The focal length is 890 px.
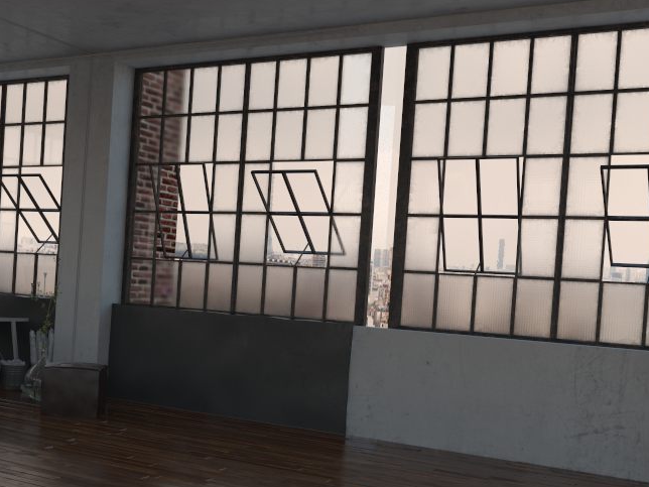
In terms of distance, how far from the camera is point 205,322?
7.88 metres

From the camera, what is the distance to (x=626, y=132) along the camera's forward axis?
656cm

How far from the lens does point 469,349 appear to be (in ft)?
22.3

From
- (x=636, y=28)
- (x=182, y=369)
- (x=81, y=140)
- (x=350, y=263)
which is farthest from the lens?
(x=81, y=140)

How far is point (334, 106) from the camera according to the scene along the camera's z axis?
25.0 feet

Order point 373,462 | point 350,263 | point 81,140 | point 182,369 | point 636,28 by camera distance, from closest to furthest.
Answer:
point 373,462
point 636,28
point 350,263
point 182,369
point 81,140

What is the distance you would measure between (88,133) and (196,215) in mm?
1344

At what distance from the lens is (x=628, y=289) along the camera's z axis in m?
6.46

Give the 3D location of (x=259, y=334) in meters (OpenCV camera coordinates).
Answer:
(-0.56, 0.78, 7.62)

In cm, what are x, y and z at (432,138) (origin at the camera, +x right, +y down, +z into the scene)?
(85, -82, 721)

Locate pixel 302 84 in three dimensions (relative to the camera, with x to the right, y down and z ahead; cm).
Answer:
(-19, -136, 779)

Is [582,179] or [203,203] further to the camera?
[203,203]

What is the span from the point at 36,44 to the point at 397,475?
5.24 meters

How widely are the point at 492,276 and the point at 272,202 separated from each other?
6.59ft

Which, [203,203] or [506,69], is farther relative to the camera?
[203,203]

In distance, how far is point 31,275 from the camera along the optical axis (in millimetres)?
9107

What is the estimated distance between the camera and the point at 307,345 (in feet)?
24.3

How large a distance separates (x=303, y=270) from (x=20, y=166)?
11.7ft

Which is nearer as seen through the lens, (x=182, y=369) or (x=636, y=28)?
(x=636, y=28)

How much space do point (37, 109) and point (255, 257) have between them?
10.2 ft

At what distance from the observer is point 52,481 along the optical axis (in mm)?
4804

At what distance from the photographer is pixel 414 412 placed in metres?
6.95

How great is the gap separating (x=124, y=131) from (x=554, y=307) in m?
4.32
